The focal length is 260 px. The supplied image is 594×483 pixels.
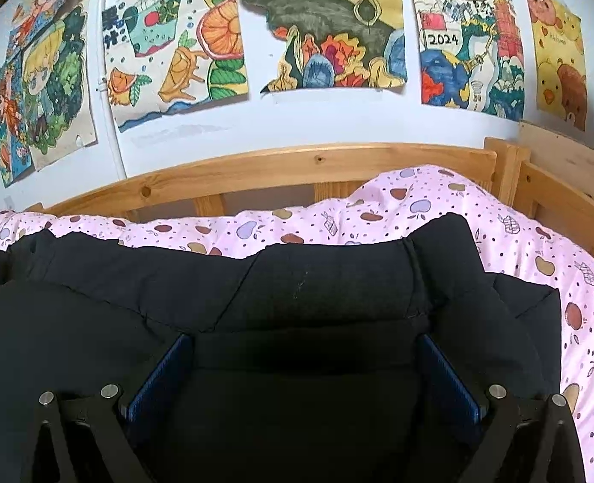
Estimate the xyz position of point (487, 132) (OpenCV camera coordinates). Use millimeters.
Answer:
(352, -213, 374)

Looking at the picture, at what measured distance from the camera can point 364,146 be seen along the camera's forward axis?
1.154 ft

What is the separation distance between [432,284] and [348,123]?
0.346 metres

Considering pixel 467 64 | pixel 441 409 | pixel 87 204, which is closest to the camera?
pixel 441 409

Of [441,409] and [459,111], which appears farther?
[459,111]

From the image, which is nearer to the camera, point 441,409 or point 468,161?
point 441,409

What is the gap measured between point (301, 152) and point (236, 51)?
0.202 meters

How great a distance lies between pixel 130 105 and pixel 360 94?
390 mm

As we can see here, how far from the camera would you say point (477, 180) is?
1.161 ft

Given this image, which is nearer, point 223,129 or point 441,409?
point 441,409

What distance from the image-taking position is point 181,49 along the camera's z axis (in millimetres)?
318

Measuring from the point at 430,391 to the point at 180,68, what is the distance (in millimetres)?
488

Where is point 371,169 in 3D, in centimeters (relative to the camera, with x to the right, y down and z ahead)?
(10.5, -10.3, 35.8)

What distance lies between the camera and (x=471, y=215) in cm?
15.5

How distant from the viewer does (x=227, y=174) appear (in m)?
0.368

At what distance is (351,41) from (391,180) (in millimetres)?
266

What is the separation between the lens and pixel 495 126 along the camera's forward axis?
36.7cm

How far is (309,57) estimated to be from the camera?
1.111 ft

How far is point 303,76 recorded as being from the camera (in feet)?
1.163

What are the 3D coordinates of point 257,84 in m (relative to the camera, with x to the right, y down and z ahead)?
(-0.062, -0.243, 0.359)

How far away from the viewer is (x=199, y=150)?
1.343 feet

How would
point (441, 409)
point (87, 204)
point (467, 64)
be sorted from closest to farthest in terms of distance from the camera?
1. point (441, 409)
2. point (467, 64)
3. point (87, 204)

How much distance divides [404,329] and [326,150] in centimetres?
29.6
